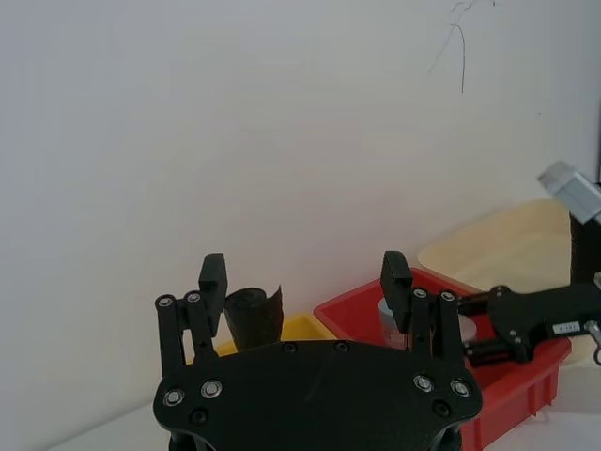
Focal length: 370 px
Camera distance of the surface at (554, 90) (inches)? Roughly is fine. 30 inches.
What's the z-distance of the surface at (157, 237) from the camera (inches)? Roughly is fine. 18 inches.
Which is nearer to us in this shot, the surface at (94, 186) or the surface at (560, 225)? The surface at (94, 186).
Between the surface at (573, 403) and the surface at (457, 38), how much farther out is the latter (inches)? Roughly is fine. 10 inches.
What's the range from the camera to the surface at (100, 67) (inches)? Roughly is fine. 16 inches.
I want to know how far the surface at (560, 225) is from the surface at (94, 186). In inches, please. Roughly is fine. 31 inches.
